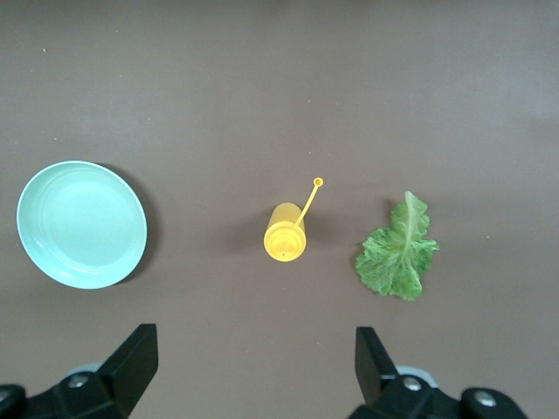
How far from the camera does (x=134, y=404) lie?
128 millimetres

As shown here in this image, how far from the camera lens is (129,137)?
1.659ft

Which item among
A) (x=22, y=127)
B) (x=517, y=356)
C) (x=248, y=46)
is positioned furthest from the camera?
(x=517, y=356)

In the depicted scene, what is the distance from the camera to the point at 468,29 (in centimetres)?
46.5

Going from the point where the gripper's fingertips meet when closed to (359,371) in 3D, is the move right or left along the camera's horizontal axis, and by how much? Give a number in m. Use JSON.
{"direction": "right", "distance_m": 0.043}

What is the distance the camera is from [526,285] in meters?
0.53

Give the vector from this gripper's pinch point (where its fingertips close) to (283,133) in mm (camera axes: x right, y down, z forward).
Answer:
(13, -173, 334)

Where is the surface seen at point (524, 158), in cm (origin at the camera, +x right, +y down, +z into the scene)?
(35.9, -7.8, 49.4)

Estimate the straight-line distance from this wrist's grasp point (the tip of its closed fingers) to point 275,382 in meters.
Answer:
0.47

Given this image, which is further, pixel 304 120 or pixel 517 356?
pixel 517 356

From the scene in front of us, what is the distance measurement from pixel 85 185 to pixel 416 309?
55.5cm

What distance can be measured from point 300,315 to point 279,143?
0.28 metres

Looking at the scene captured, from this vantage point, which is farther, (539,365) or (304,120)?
(539,365)

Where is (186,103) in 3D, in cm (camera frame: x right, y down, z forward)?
(-13.9, -15.8, 49.4)

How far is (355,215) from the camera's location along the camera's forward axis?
20.37 inches

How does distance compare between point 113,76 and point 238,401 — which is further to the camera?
point 238,401

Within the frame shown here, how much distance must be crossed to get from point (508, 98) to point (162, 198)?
53.0 centimetres

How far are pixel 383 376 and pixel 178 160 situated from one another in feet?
1.50

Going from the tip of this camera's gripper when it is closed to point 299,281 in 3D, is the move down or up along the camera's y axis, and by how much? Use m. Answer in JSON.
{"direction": "down", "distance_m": 0.053}

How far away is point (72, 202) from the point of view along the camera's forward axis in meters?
0.52

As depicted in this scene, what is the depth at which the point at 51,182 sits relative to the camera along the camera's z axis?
0.51 m

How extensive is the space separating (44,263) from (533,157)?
2.492 feet

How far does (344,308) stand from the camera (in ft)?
1.79

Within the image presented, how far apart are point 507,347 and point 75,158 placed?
75.2cm

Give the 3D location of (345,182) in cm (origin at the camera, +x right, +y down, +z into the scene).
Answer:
(9.6, -4.4, 50.8)

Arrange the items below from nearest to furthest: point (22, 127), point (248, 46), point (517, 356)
point (248, 46)
point (22, 127)
point (517, 356)

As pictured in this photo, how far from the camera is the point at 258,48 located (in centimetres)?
47.7
